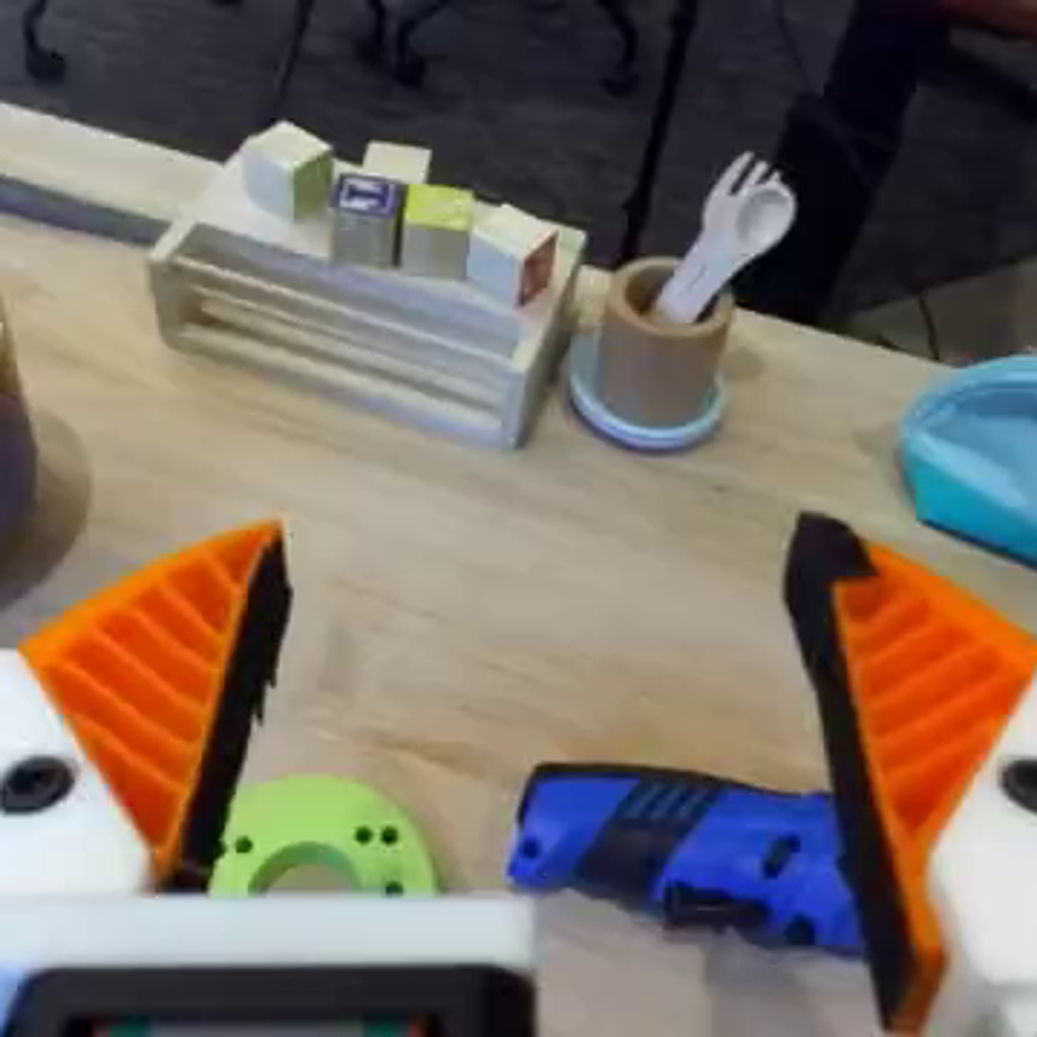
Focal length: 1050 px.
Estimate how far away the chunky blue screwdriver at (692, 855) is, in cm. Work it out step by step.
Physical size ≈ 4.9 cm
Edges: (682, 924), (705, 776)
Size in pixels = sqrt((705 - 682)^2 + (924 - 776)^2) = 150 px
Distance from the camera = focal length * physical size / size in pixels = 1050 * 4.9 / 150 = 34.3 cm
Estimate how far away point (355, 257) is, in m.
0.49
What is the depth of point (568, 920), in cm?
36.7
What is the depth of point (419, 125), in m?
2.14
